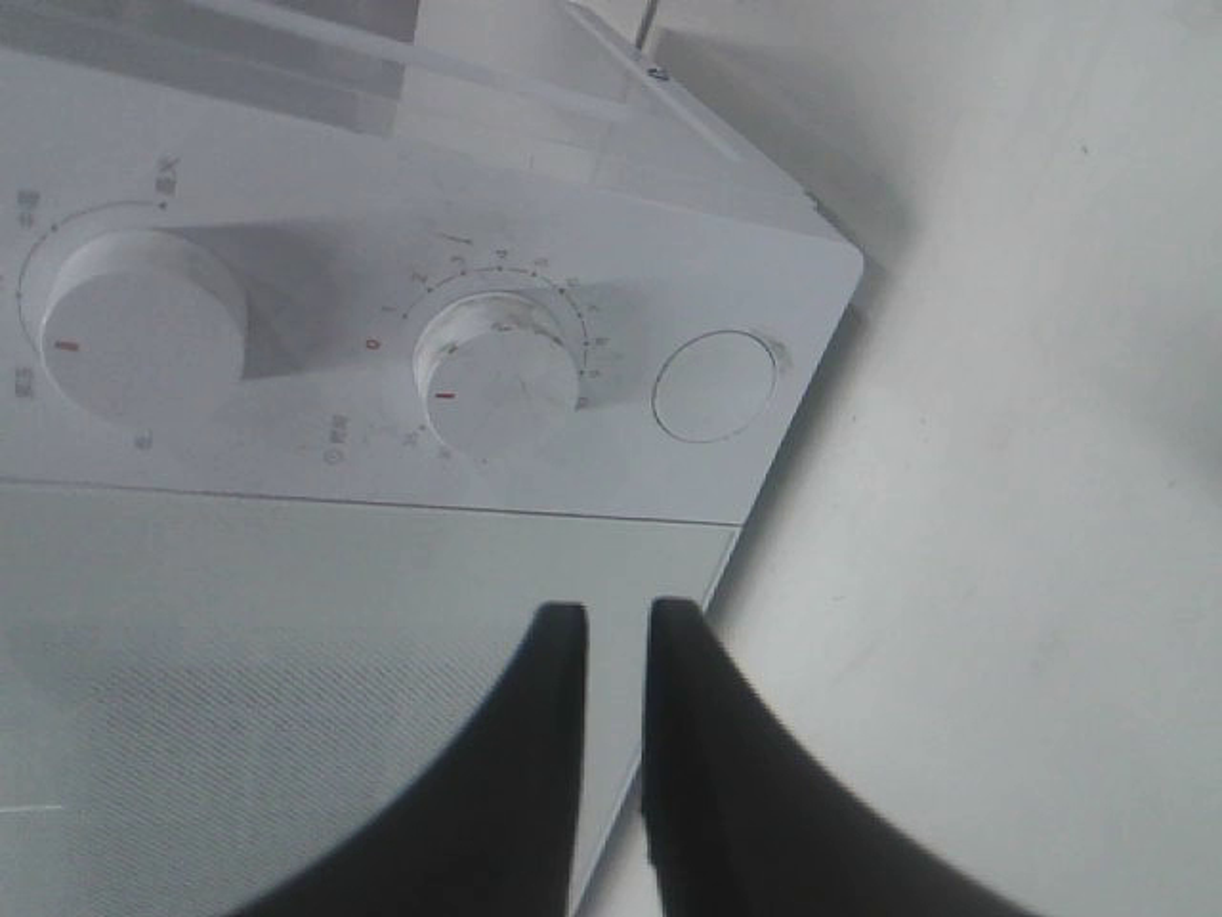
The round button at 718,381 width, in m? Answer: 0.035
